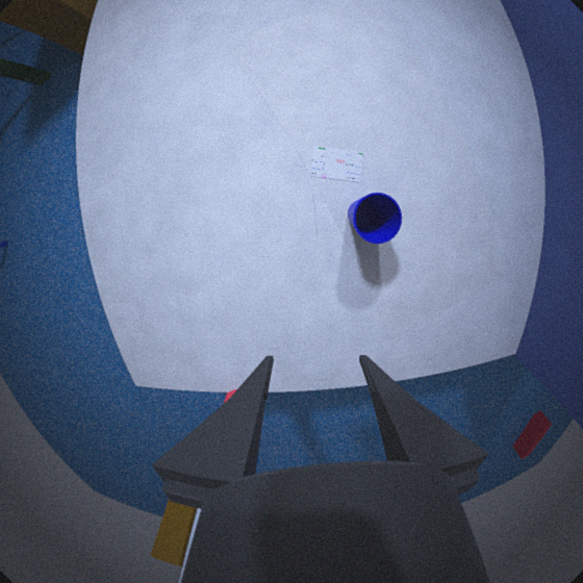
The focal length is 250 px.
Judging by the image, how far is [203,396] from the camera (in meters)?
1.403

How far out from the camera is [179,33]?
27.3 cm

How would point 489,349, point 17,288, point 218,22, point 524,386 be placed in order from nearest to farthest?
point 218,22 < point 489,349 < point 17,288 < point 524,386

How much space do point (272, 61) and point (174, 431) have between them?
2.128m

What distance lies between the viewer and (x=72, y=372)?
1.438m

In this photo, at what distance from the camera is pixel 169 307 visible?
48.3 cm

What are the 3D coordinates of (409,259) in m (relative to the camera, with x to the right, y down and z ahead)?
(0.223, -0.060, 0.436)

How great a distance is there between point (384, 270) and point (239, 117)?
0.380 m

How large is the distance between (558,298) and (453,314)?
1.027 ft

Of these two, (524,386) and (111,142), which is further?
(524,386)

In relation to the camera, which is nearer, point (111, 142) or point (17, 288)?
point (111, 142)

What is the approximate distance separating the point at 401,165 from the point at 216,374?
579 millimetres

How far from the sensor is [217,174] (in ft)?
1.279

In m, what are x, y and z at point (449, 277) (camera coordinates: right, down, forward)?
(0.324, -0.029, 0.445)

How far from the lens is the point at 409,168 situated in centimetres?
37.5

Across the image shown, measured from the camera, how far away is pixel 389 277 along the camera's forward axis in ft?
1.474

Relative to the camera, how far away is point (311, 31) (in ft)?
0.924
